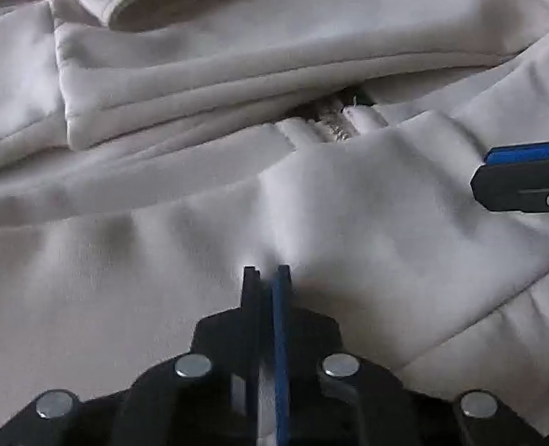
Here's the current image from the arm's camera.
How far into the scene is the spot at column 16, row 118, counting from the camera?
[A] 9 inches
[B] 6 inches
B
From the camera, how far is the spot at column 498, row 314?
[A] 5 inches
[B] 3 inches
A
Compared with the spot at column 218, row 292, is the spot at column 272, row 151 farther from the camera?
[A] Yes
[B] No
A
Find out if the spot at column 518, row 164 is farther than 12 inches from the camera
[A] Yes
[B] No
B
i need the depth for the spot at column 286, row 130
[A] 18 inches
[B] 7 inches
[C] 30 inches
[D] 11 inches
B
